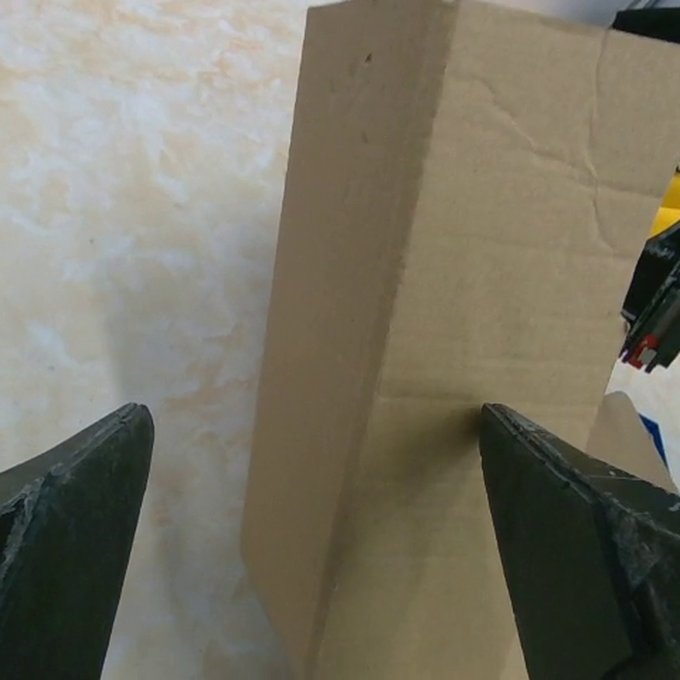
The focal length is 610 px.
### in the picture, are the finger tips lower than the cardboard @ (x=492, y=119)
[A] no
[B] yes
[B]

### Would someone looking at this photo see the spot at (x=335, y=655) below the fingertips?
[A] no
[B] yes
[B]

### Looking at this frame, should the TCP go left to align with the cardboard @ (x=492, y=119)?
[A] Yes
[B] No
[B]

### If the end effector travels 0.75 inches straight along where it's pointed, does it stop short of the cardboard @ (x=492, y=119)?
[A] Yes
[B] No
[A]

